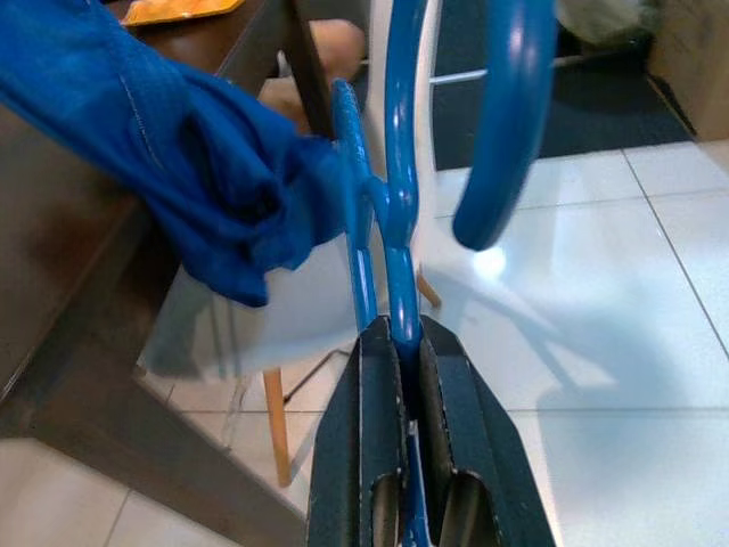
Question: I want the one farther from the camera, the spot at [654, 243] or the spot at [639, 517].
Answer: The spot at [654, 243]

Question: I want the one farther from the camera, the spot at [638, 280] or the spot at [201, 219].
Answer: The spot at [638, 280]

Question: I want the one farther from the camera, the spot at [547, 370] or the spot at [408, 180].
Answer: The spot at [547, 370]

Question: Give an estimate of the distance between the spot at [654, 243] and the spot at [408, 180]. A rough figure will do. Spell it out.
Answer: One thousand one hundred twenty-three millimetres

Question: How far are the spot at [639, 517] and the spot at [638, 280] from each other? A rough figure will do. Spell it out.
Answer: Four hundred seventy millimetres

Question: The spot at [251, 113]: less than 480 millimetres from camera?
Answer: Yes

